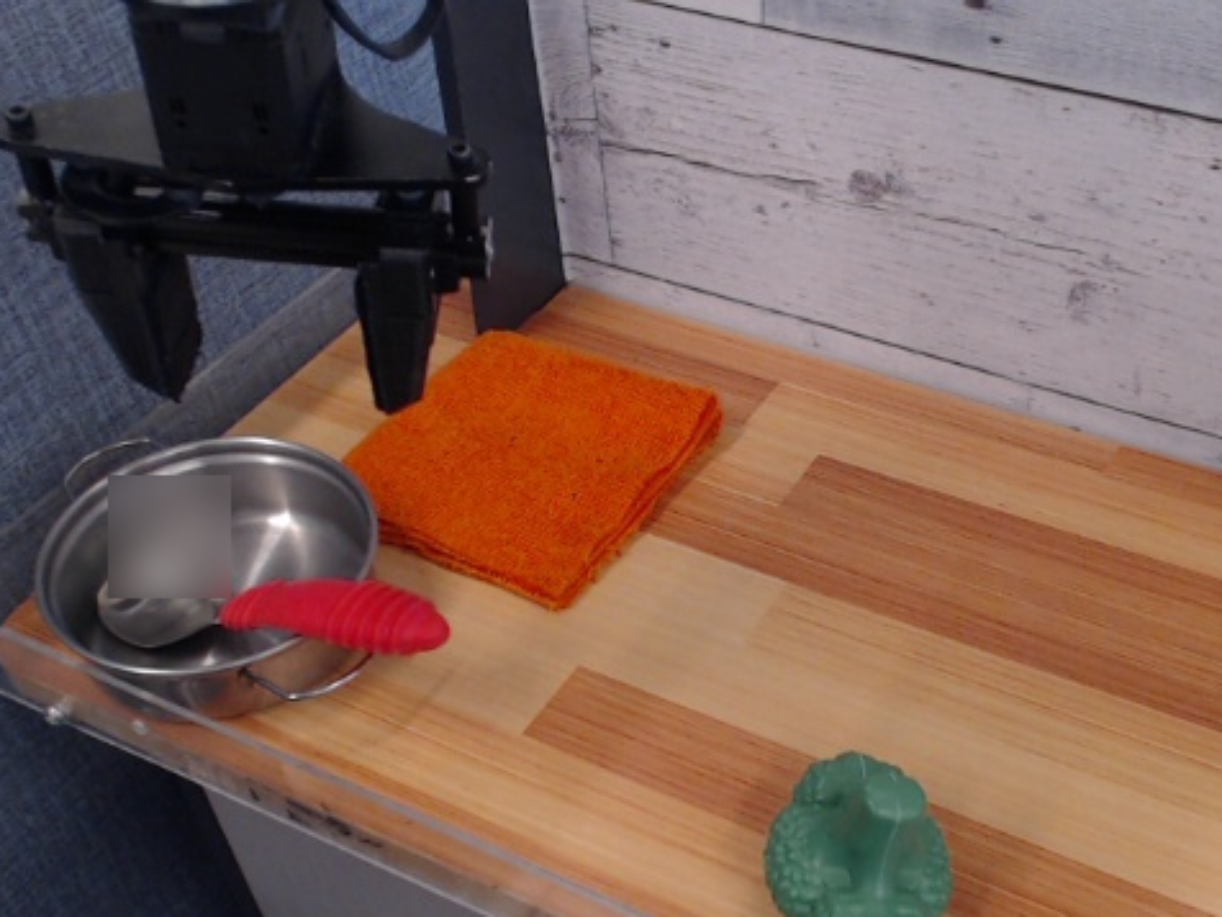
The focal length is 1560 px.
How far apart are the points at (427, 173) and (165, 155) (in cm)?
5.2
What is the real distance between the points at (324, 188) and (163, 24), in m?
0.04
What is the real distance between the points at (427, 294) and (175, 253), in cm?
5.7
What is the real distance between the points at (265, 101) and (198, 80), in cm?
1.3
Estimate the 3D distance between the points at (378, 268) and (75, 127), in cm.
6.8
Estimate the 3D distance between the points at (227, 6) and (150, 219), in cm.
7.0
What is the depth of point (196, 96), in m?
0.31
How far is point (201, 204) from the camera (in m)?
0.34
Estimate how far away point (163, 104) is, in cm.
31.0
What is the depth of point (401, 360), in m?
0.36
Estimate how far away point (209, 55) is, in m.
0.30
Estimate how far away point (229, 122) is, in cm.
31.3
